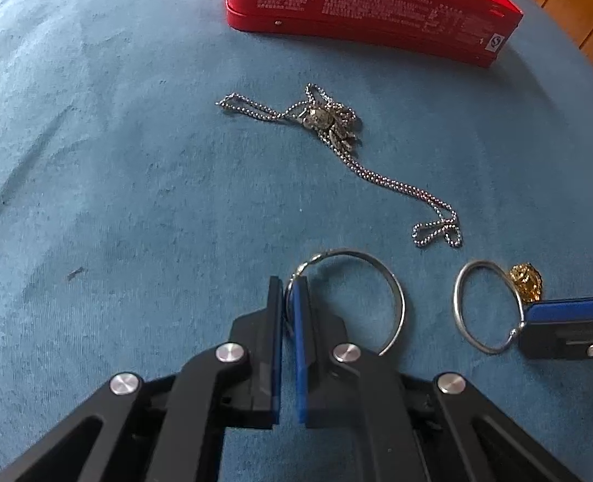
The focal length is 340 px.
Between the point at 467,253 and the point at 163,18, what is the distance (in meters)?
0.239

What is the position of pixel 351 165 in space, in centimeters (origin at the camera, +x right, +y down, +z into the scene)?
(2.7, -3.7, 16.2)

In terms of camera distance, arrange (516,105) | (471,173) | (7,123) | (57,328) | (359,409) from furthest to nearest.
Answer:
1. (516,105)
2. (471,173)
3. (7,123)
4. (57,328)
5. (359,409)

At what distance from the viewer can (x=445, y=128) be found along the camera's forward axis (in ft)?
0.633

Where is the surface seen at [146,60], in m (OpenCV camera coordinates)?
(-0.087, -0.102, 0.160)

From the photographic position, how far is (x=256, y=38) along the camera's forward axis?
18.8 cm

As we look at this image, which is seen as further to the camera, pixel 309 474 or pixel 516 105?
pixel 516 105

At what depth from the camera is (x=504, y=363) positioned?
0.139 meters

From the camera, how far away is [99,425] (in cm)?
5.7

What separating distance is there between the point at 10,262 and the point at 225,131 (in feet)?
0.387

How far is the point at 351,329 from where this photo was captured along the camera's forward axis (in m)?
0.131

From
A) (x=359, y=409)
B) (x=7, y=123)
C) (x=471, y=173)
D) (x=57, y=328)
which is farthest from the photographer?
(x=471, y=173)

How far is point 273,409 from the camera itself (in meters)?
0.071

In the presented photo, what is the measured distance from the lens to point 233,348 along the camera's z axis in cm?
8.3

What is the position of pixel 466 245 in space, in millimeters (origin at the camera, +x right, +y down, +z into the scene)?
(89, 4, 161)

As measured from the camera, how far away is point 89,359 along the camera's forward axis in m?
0.102

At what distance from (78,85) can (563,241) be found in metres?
0.326

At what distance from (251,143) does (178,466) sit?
5.38 inches

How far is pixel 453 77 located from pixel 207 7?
19.7cm

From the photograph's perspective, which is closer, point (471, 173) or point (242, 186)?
point (242, 186)

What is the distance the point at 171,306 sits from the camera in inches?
4.65

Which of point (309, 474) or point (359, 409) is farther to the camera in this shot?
point (309, 474)

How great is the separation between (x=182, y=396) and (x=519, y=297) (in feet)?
0.553
